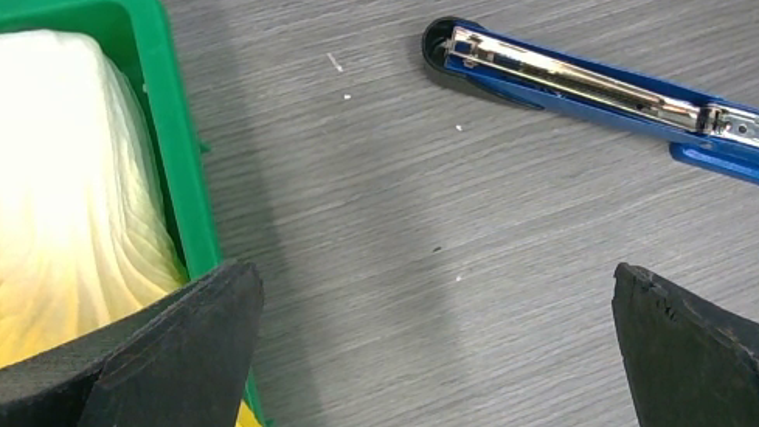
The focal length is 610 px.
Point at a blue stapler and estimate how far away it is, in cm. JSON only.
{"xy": [742, 142], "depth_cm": 29.1}
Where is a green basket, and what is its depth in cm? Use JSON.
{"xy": [110, 6], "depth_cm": 22.3}
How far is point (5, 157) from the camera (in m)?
0.200
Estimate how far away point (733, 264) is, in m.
0.314
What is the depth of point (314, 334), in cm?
28.2
